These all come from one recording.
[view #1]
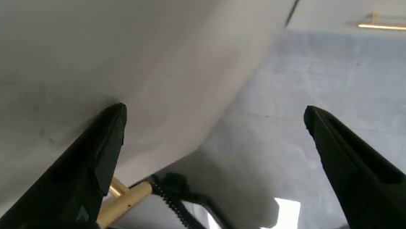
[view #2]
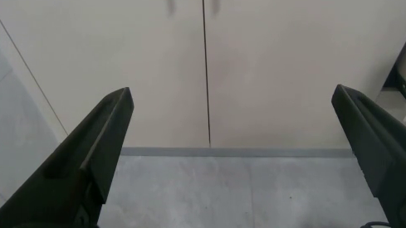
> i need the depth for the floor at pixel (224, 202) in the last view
I'd estimate 753 millimetres.
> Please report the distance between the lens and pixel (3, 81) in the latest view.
It's 567 millimetres away.
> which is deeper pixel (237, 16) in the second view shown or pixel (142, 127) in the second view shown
Pixel (142, 127) in the second view shown is the more distant one.
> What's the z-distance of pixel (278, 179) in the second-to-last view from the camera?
Around 701 millimetres.
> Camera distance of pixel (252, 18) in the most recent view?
I'd say 488 millimetres.
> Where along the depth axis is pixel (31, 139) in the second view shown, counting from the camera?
Around 647 millimetres.
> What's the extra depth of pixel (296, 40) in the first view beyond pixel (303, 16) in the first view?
Looks like 173 millimetres.
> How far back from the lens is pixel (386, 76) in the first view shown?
Somewhere near 663 millimetres.
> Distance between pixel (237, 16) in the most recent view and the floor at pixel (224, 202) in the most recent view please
I get 504 millimetres.
